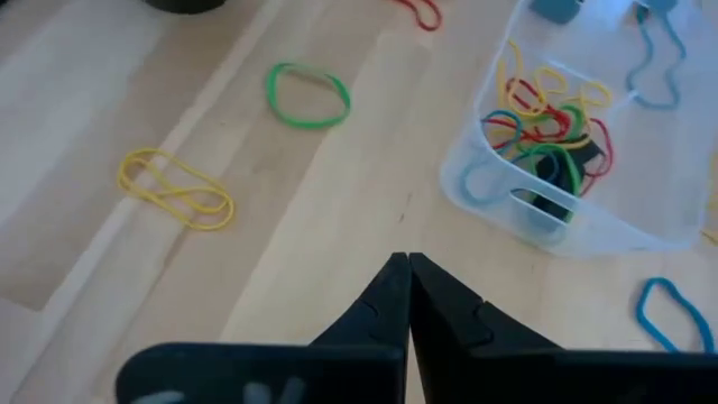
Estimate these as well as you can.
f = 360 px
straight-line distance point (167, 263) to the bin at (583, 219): 25 cm.
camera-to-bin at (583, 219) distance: 21 cm.
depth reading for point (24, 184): 22 cm.
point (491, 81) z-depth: 31 cm.
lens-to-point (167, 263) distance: 22 cm.
